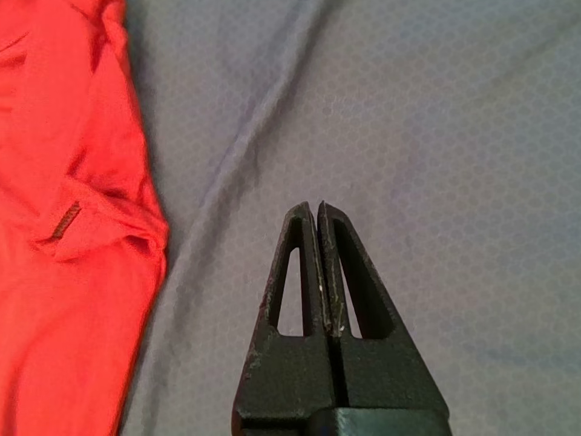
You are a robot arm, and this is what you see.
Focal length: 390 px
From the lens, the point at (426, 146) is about 241 mm away.
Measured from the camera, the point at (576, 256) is 219 mm away.
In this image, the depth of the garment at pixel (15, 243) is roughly 297 mm.
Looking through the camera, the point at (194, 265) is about 258 mm away.
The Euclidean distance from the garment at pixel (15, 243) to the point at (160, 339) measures 146 mm.
